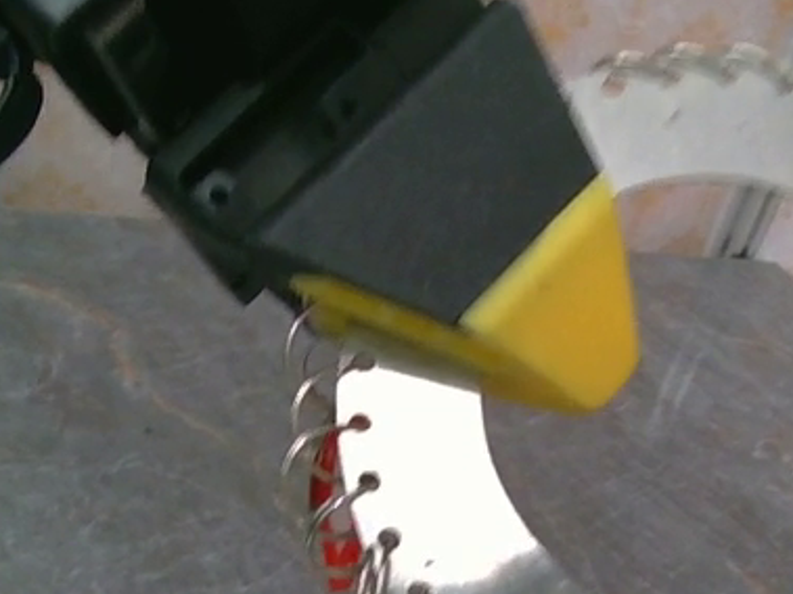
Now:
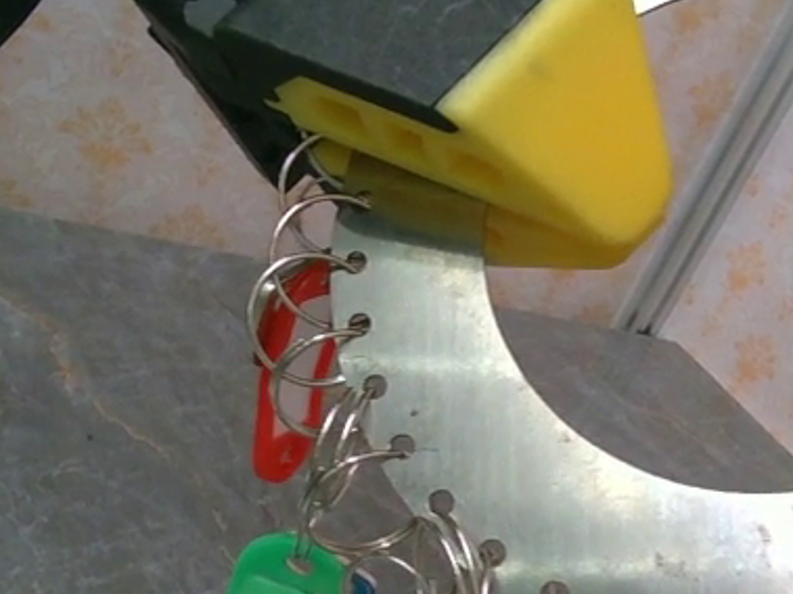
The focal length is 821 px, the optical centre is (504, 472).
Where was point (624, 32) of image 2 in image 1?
moved
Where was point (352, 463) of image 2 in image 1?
moved
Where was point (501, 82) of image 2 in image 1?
moved
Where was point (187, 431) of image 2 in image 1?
[245, 415]
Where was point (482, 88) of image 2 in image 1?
moved
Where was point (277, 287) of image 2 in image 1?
moved
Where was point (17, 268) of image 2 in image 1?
[79, 270]
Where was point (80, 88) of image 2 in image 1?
hidden
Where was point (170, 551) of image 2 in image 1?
[228, 539]
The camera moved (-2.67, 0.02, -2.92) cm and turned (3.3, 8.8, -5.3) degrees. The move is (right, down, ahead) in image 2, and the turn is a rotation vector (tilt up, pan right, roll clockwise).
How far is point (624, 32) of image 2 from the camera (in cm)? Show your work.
In image 1: it moved, so can't triangulate
Depth ≈ 11.9 cm
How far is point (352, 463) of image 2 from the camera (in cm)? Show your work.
In image 1: it moved, so can't triangulate
Depth ≈ 13.1 cm
